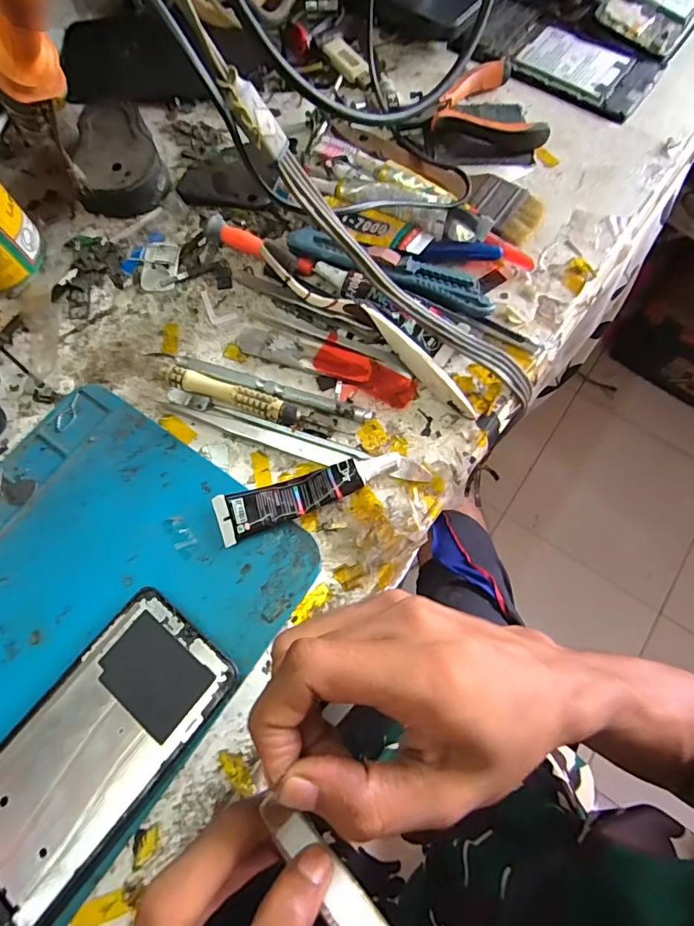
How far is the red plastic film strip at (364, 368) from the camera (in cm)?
30.0
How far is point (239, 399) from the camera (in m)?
0.29
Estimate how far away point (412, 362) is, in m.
0.29
